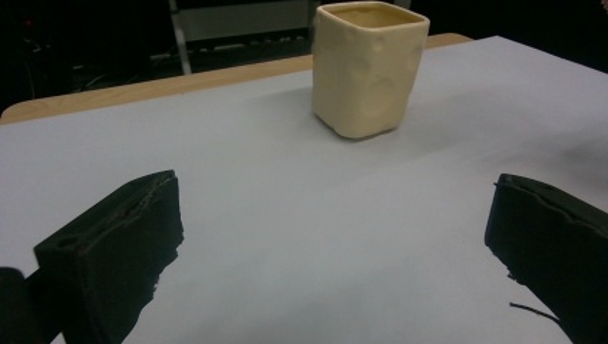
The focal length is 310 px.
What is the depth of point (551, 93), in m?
0.42
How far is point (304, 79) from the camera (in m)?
0.43
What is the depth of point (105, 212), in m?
0.07
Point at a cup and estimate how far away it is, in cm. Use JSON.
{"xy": [370, 33], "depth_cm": 24.4}
